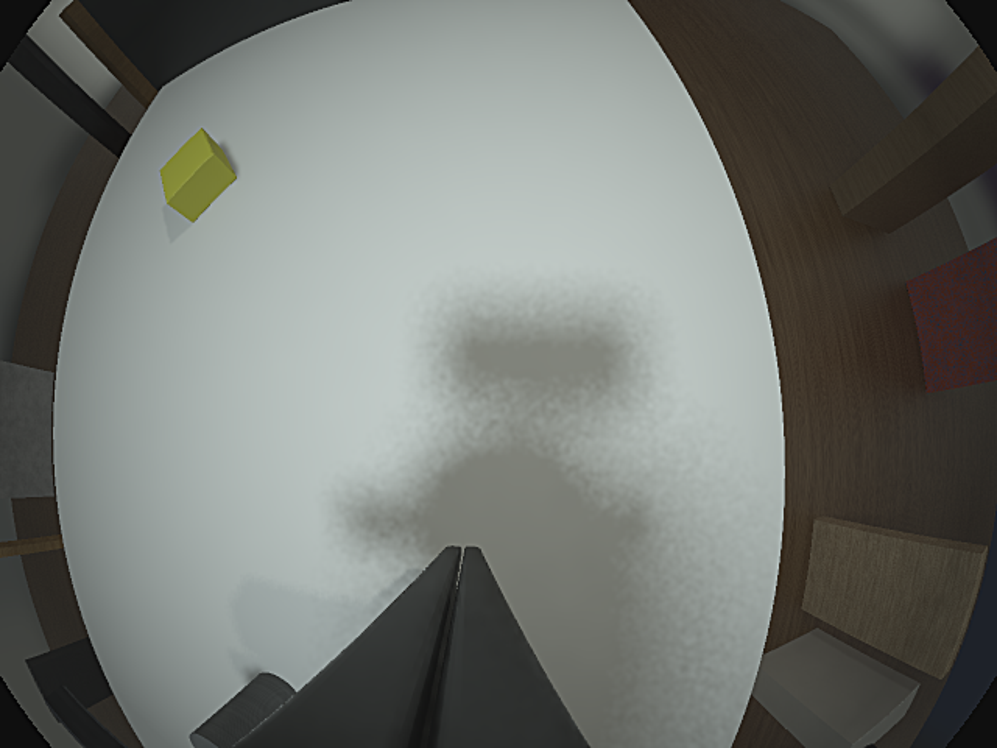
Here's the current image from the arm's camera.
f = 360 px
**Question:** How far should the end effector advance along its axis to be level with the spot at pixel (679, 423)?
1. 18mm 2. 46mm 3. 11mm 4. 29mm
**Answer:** 2.

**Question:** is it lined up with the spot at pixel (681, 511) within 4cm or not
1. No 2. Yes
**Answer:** 1.

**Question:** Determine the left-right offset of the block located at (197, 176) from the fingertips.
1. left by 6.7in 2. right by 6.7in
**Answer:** 1.

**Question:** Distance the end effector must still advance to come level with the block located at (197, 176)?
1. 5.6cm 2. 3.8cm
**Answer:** 1.

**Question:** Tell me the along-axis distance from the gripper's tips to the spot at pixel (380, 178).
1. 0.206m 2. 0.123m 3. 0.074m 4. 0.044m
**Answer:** 3.

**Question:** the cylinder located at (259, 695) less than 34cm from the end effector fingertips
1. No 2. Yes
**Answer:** 2.

